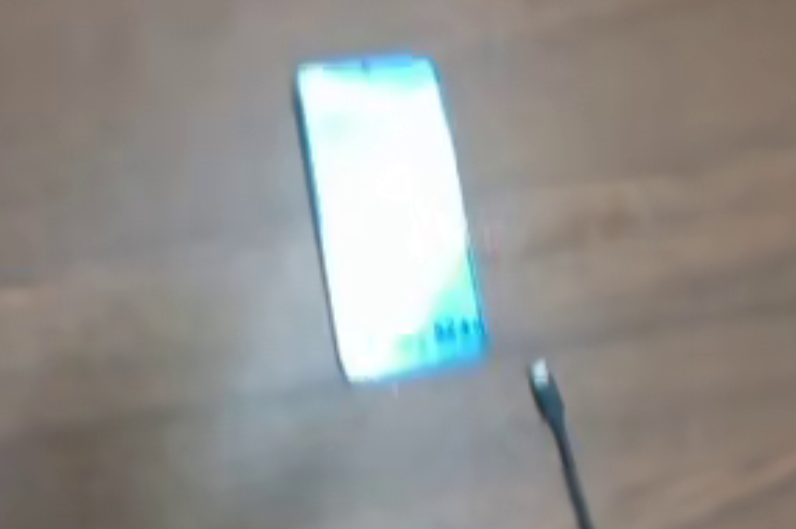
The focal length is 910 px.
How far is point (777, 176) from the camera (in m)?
0.520
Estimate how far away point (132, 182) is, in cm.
44.3
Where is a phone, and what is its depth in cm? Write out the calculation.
Pixel: (385, 182)
Endpoints: (361, 59), (417, 371)
Apparent span = √((417 - 361)² + (371 - 59)²) = 317 px
True span ≈ 16.4 cm
Distance from the camera = focal length · true span / apparent span = 910 · 16.4 / 317 = 47.1 cm
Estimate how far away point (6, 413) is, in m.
0.418
